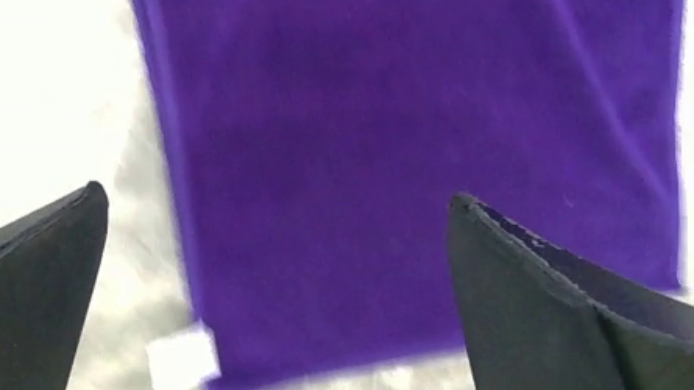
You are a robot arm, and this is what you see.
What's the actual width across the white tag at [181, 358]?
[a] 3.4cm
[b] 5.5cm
[a] 3.4cm
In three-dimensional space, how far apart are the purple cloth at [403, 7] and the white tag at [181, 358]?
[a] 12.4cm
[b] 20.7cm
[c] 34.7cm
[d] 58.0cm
[b] 20.7cm
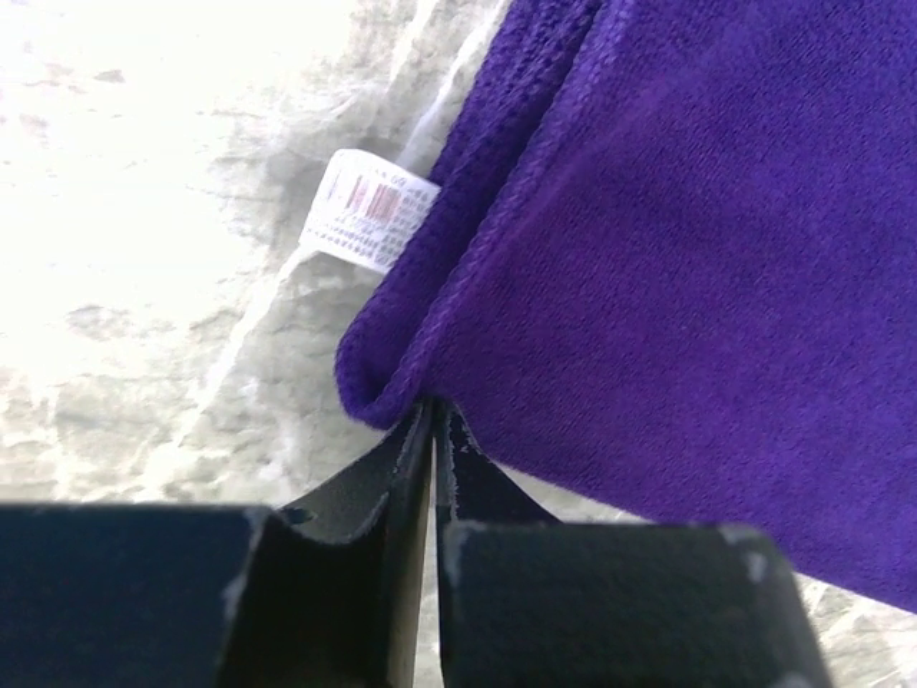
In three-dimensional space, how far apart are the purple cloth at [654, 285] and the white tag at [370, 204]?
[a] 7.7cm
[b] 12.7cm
[a] 7.7cm
